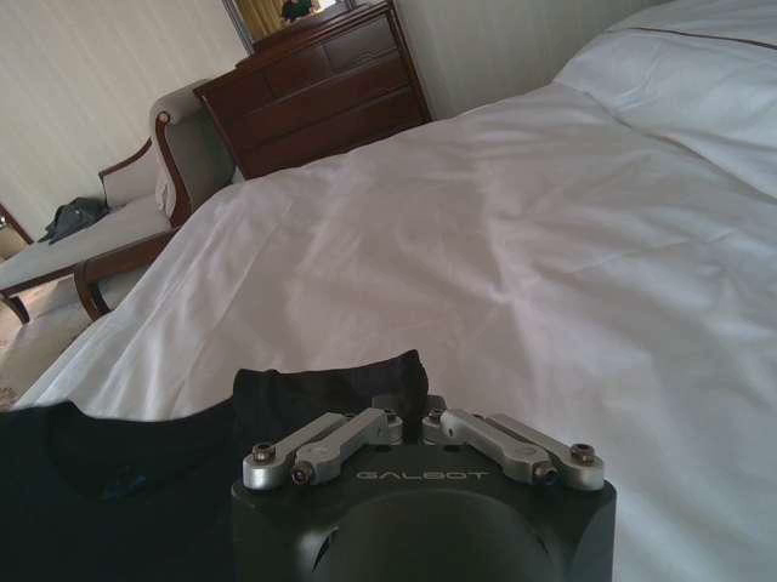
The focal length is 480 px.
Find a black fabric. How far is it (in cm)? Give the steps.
Pixel: (74, 217)
Edges: (46, 230), (103, 202)
Size in the image = √((103 - 46)² + (230 - 202)²) = 64 px
Physical size ≈ 42.8 cm
Distance = focal length × physical size / size in the image = 480 × 42.8 / 64 = 321.0 cm
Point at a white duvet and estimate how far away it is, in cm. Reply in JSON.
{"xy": [573, 267], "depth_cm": 46.4}
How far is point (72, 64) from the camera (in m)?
2.97
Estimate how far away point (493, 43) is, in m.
2.74
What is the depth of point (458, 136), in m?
0.97
